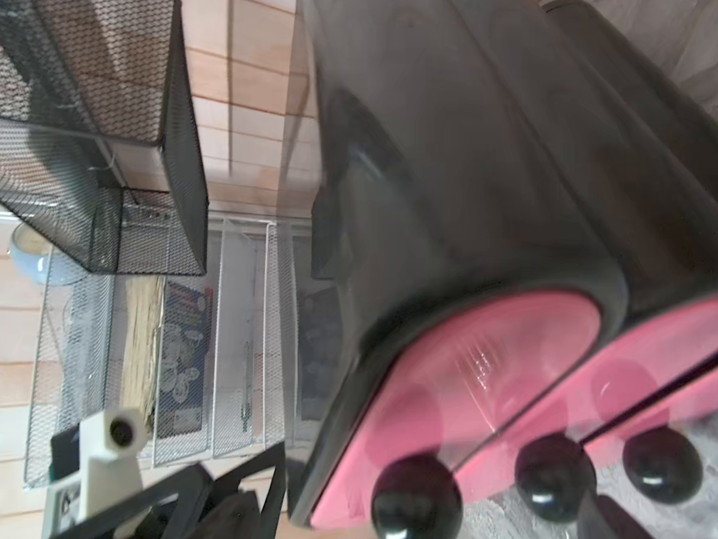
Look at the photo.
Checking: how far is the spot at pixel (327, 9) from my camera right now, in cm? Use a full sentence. The spot at pixel (327, 9) sits 16.9 centimetres from the camera.
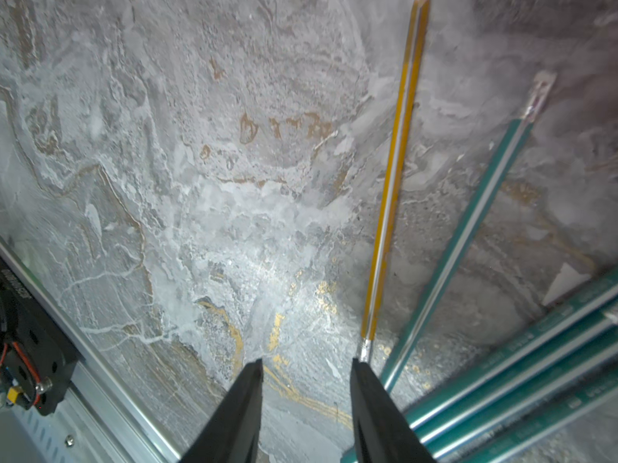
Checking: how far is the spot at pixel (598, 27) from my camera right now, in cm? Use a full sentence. The spot at pixel (598, 27) sits 10.2 centimetres from the camera.
